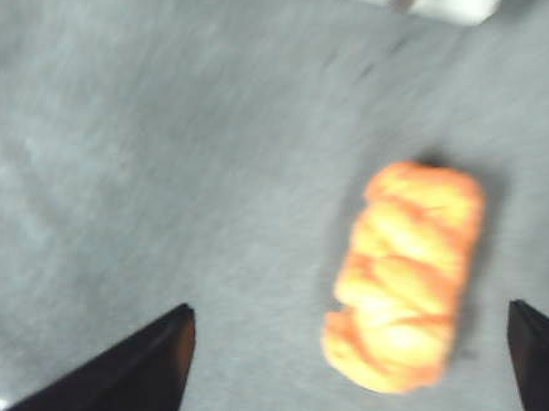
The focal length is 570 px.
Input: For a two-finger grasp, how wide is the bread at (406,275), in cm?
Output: 5.8 cm
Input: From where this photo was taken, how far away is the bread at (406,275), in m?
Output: 0.262 m
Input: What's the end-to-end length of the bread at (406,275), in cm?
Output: 10.8 cm
